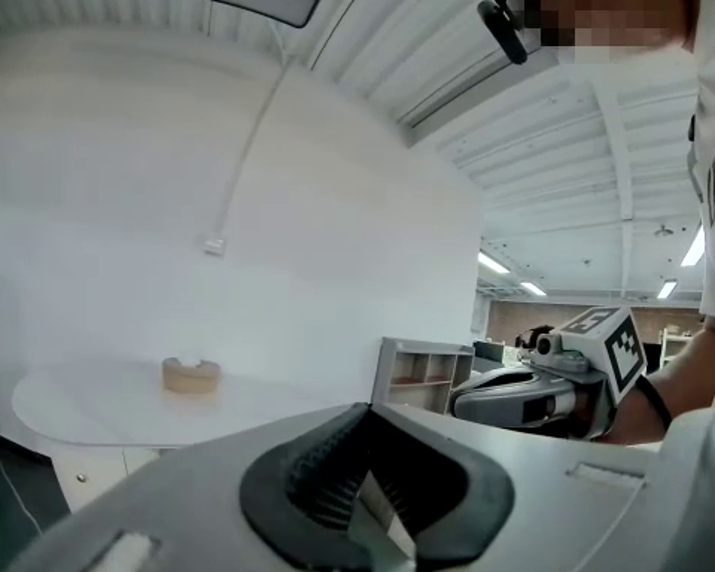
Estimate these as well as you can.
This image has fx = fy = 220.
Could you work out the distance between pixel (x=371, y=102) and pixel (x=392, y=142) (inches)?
13.7
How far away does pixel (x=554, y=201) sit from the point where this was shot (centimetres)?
184.4
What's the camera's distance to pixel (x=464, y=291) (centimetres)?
186.9
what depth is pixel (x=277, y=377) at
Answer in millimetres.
1073
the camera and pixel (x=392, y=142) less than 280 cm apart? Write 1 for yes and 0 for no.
1
